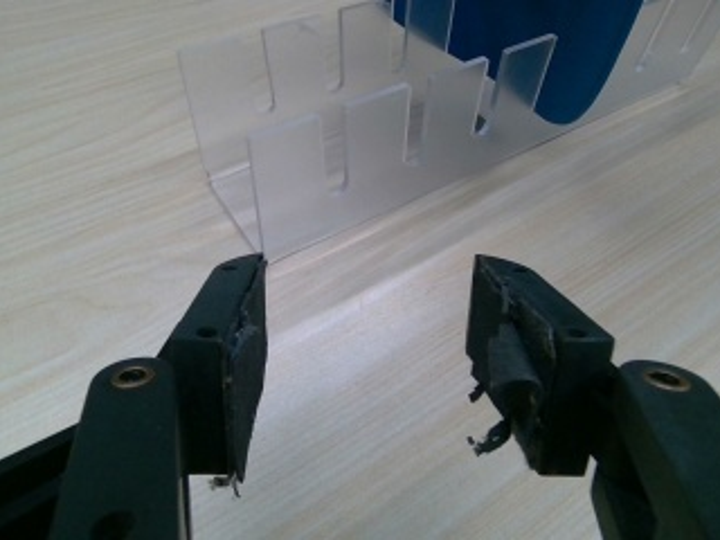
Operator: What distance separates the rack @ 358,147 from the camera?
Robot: about 7.4 in
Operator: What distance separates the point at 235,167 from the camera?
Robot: about 9.6 in
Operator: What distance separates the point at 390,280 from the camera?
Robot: about 8.2 in
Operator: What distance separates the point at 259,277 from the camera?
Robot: about 3.8 in
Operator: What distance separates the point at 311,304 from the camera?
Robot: about 7.8 in
